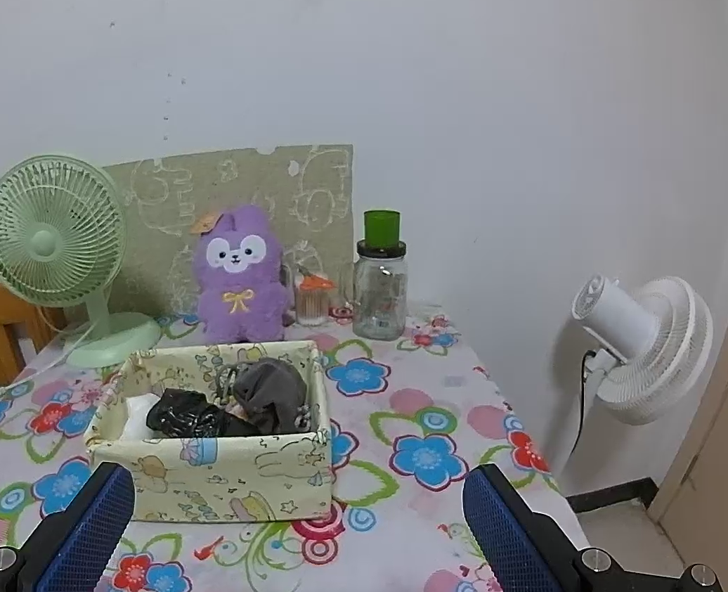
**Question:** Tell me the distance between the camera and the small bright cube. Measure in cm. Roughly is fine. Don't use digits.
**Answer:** not in view

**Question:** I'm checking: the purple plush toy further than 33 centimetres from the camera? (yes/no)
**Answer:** yes

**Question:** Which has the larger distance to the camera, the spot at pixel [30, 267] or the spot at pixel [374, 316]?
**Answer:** the spot at pixel [374, 316]

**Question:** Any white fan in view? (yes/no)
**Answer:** yes

